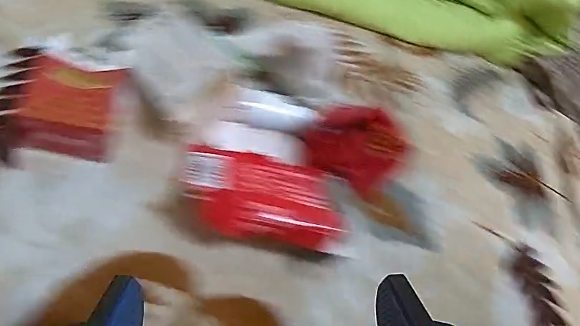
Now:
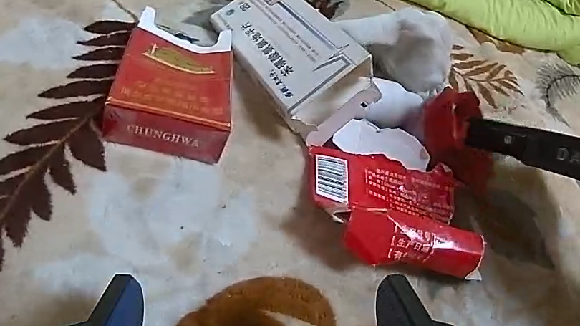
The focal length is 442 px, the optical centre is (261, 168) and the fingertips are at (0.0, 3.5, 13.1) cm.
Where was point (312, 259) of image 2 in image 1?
[182, 237]
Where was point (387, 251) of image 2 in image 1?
[250, 230]
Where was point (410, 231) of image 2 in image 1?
[274, 213]
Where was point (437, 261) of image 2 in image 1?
[297, 236]
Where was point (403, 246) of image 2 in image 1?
[266, 224]
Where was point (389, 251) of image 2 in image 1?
[252, 229]
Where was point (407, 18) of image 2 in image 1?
[291, 32]
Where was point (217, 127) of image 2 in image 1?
[106, 131]
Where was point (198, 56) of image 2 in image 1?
[95, 74]
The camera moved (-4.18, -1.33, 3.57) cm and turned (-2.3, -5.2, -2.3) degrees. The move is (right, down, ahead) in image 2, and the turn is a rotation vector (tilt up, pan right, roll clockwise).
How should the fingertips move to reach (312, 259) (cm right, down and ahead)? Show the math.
In image 1: (182, 237)
Lens distortion: small
Corrected for the turn = (182, 237) rotated by (2.3, 5.2, 2.3) degrees = (221, 216)
Disparity in x = 221 - 312 = -91 px
Pixels from centre = 221 - 261 = -40 px
Depth = (focal length · move right - pixels from centre · move ahead) / disparity = (442 · (-4.18) - (-40) · 3.57) / (-91) = (-1847.56 - (-142.8)) / (-91) = -1704.76 / (-91) = 18.7 cm
Right of the camera = (x - centre x) · depth / focal length = (312 - 261) · 18.7 / 442 = 2.2 cm
Down from the camera = (y - centre y) · depth / focal length = (259 - 168) · 18.7 / 442 = 3.9 cm
Offset = (right, down, depth) - fingertips = (2.2, 3.9, 18.7) - (0.0, 3.5, 13.1) = (2.2, 0.4, 5.6) cm
If I closed now, would that point be between the fingertips? no
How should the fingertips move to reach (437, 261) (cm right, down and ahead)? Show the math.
In image 1: (297, 236)
Lens distortion: too large to triangulate
Estimated depth ≈ 18.0 cm
Right of the camera ≈ 7.7 cm
Down from the camera ≈ 4.1 cm
Offset = (right, down, depth) - fingertips = (7.7, 4.1, 18.0) - (0.0, 3.5, 13.1) = (7.7, 0.6, 4.9) cm
If I closed now, would that point be between the fingertips? no
